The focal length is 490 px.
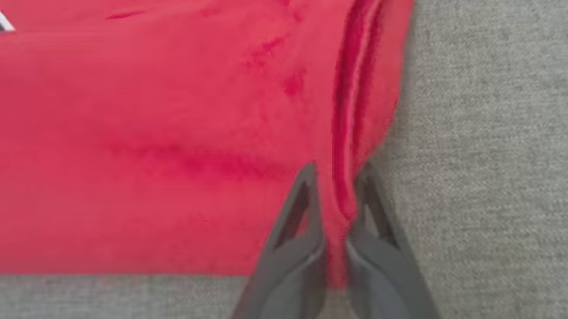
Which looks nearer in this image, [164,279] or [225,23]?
[164,279]

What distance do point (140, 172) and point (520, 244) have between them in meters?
0.100

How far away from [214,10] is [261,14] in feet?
0.046

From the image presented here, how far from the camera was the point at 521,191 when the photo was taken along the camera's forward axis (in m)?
0.108

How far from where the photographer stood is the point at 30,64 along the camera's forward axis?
0.152 meters

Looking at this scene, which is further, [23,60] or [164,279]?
[23,60]

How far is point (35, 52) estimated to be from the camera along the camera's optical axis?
0.501ft

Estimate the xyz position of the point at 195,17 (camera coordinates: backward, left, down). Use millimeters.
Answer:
(-149, 26, -42)

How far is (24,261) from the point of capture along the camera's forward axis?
140mm

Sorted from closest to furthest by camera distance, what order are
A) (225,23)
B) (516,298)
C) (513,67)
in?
(516,298) < (513,67) < (225,23)

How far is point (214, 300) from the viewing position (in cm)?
11.8

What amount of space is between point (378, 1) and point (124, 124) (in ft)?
0.258

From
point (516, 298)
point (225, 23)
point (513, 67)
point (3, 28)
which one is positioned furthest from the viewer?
point (3, 28)

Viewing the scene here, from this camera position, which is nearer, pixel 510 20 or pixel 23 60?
pixel 510 20

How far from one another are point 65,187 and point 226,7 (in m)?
0.069

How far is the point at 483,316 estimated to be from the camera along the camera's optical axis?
0.324 feet

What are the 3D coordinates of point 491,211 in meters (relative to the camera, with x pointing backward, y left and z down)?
(-0.108, -0.049, 0.012)

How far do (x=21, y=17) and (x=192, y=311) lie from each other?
138 mm

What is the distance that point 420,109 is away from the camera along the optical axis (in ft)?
0.413

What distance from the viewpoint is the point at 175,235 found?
0.419ft

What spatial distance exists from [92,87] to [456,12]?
0.108 metres

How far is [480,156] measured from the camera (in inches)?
4.53

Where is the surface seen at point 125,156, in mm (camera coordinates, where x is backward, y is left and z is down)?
(-143, 44, -1)
